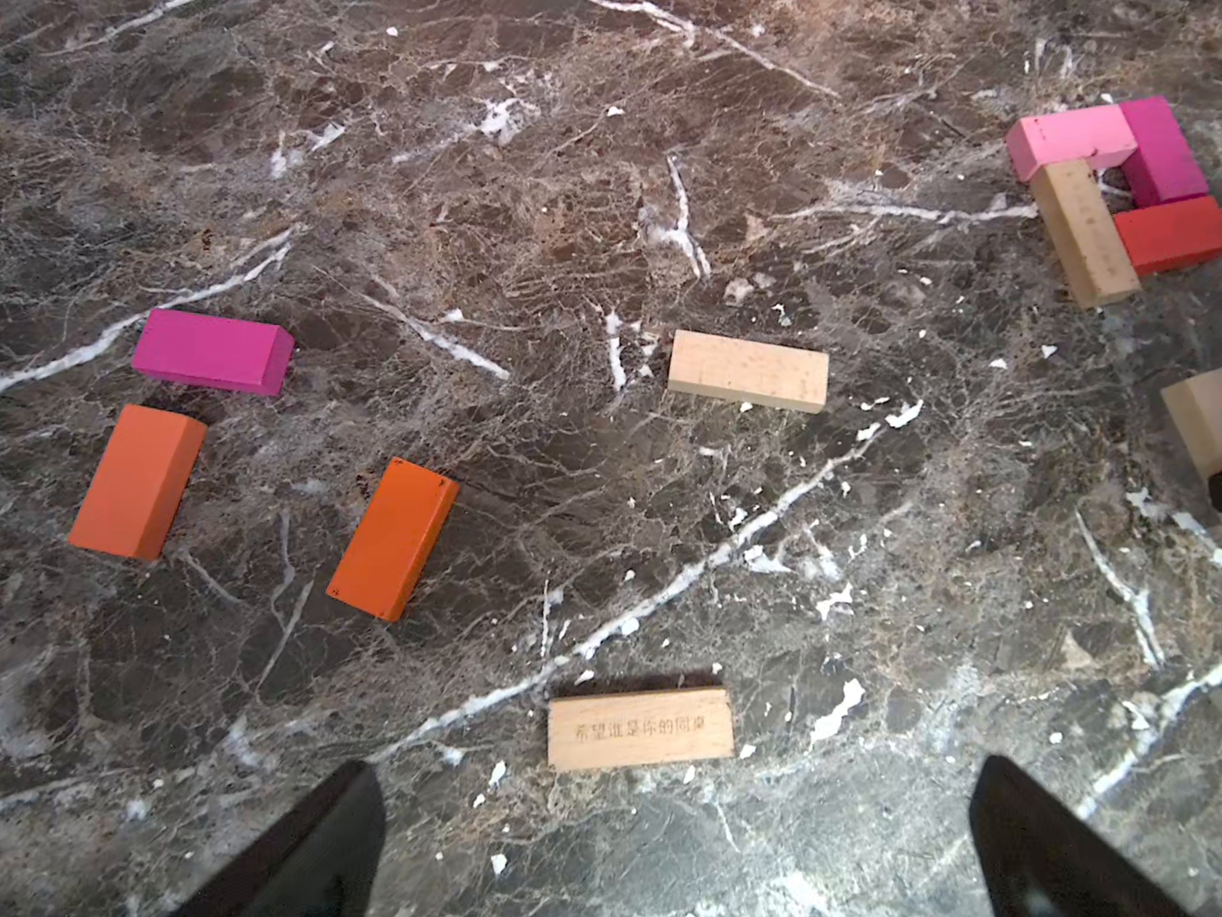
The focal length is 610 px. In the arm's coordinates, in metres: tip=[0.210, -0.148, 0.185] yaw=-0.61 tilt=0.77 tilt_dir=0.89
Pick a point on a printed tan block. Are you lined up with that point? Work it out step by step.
Printed tan block: at (638, 730)
Going straight down, the gripper lands at: (645, 704)
Error right in the picture ~ -0.002 m
Error up in the picture ~ -0.009 m
Picture right, in the arm's axes = (cos(yaw), sin(yaw)) = (cos(-0.61), sin(-0.61)) = (0.820, -0.573)
Picture up, in the arm's axes = (-sin(yaw), cos(yaw)) = (0.573, 0.820)
Move = error right * picture right + error up * picture up = -0.002 * (0.820, -0.573) + (-0.009) * (0.573, 0.820) = (-0.007, -0.006) m
Goal = tip + move = (0.210, -0.148) + (-0.007, -0.006) = (0.203, -0.154) m
Distance to move = sqrt((-0.007)**2 + (-0.006)**2) = 0.009 m
Lined up (within 0.02 m)? 0.009 < 0.02, so yes
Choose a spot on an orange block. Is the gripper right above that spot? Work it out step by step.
Orange block: at (138, 482)
Going straight down, the gripper lands at: (645, 704)
Error right in the picture ~ -0.220 m
Error up in the picture ~ 0.086 m
Picture right, in the arm's axes = (cos(yaw), sin(yaw)) = (cos(-0.61), sin(-0.61)) = (0.820, -0.573)
Picture up, in the arm's axes = (-sin(yaw), cos(yaw)) = (0.573, 0.820)
Move = error right * picture right + error up * picture up = -0.220 * (0.820, -0.573) + 0.086 * (0.573, 0.820) = (-0.131, 0.197) m
Goal = tip + move = (0.210, -0.148) + (-0.131, 0.197) = (0.079, 0.049) m
Distance to move = sqrt((-0.131)**2 + 0.197**2) = 0.237 m
Lined up (within 0.02 m)? 0.237 >= 0.02, so no
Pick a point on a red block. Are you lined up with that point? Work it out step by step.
Red block: at (1174, 234)
Going straight down, the gripper lands at: (645, 704)
Error right in the picture ~ 0.276 m
Error up in the picture ~ 0.212 m
Picture right, in the arm's axes = (cos(yaw), sin(yaw)) = (cos(-0.61), sin(-0.61)) = (0.820, -0.573)
Picture up, in the arm's axes = (-sin(yaw), cos(yaw)) = (0.573, 0.820)
Move = error right * picture right + error up * picture up = 0.276 * (0.820, -0.573) + 0.212 * (0.573, 0.820) = (0.348, 0.016) m
Goal = tip + move = (0.210, -0.148) + (0.348, 0.016) = (0.558, -0.132) m
Distance to move = sqrt(0.348**2 + 0.016**2) = 0.348 m
Lined up (within 0.02 m)? 0.348 >= 0.02, so no
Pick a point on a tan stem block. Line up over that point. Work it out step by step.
Tan stem block: at (1084, 230)
Going straight down, the gripper lands at: (645, 704)
Error right in the picture ~ 0.227 m
Error up in the picture ~ 0.214 m
Picture right, in the arm's axes = (cos(yaw), sin(yaw)) = (cos(-0.61), sin(-0.61)) = (0.820, -0.573)
Picture up, in the arm's axes = (-sin(yaw), cos(yaw)) = (0.573, 0.820)
Move = error right * picture right + error up * picture up = 0.227 * (0.820, -0.573) + 0.214 * (0.573, 0.820) = (0.309, 0.045) m
Goal = tip + move = (0.210, -0.148) + (0.309, 0.045) = (0.519, -0.103) m
Distance to move = sqrt(0.309**2 + 0.045**2) = 0.312 m
Lined up already (within 0.02 m)? 0.312 >= 0.02, so no
